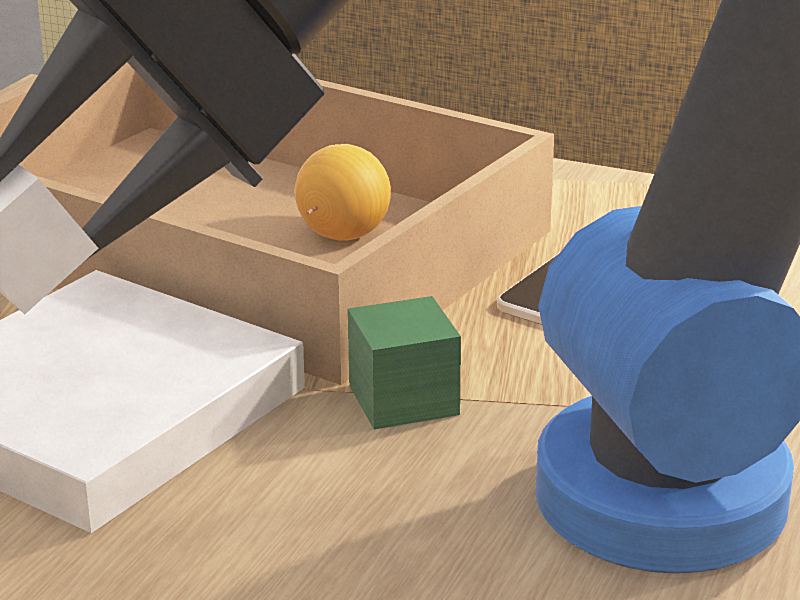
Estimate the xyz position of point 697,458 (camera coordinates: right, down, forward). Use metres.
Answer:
(0.146, 0.078, 0.828)

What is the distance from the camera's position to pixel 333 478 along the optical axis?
0.930 meters

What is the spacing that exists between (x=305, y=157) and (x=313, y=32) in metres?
0.565

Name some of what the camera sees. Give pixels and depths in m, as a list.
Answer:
- box (126,393): 0.948 m

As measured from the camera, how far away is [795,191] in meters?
0.796

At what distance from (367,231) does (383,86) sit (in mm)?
508

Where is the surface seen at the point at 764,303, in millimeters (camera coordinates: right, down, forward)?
(173, 2, 799)

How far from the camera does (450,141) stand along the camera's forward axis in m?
1.217

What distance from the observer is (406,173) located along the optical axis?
1.251 meters

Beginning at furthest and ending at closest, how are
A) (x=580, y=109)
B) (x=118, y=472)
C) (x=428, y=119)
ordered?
(x=580, y=109)
(x=428, y=119)
(x=118, y=472)

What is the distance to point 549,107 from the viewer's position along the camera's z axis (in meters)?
1.594

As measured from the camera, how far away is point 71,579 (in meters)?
0.850

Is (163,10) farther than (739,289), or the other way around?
(739,289)

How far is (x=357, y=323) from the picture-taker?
3.207 ft

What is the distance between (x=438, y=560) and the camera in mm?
863

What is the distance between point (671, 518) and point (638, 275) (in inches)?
4.81

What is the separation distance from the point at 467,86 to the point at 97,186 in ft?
1.531

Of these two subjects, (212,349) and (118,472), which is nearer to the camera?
(118,472)
